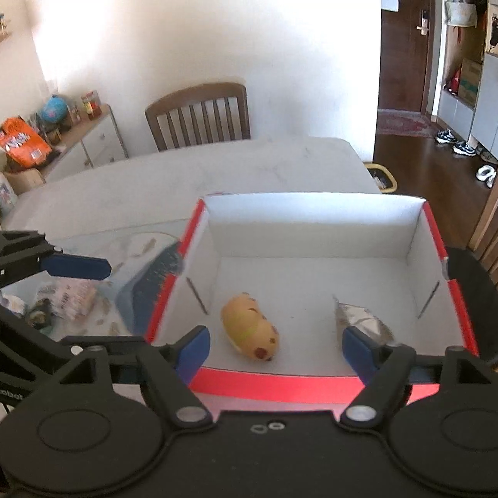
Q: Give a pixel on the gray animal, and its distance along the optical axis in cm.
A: I can't spot any gray animal.
Q: Give the depth of the silver snack packet relative to the camera. Use a full sentence.
A: Relative to the camera, the silver snack packet sits at a depth of 27.5 cm.
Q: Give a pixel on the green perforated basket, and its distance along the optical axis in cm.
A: I don't see the green perforated basket anywhere in the frame.
